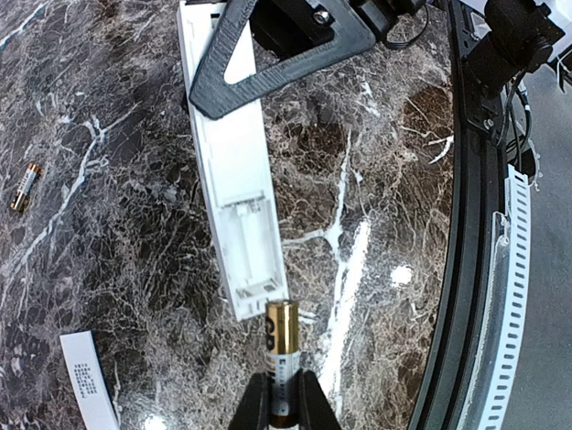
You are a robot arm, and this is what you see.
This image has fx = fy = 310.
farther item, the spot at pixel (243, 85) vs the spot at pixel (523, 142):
spot at pixel (523, 142)
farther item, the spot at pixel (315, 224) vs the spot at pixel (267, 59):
spot at pixel (267, 59)
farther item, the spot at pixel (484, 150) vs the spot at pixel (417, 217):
spot at pixel (484, 150)
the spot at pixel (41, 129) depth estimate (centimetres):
23
